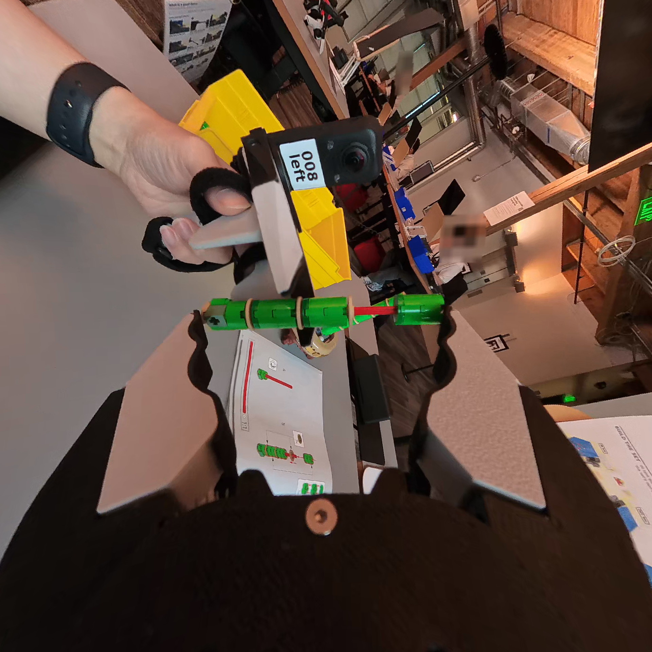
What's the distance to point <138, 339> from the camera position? 24.4 cm from the camera.
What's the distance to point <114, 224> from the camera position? 26.5 cm from the camera.
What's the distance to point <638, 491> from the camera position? 33.2 cm from the camera.
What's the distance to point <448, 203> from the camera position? 228.5 cm from the camera.
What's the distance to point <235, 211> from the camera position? 15.5 cm from the camera.
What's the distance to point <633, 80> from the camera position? 211.4 cm from the camera.
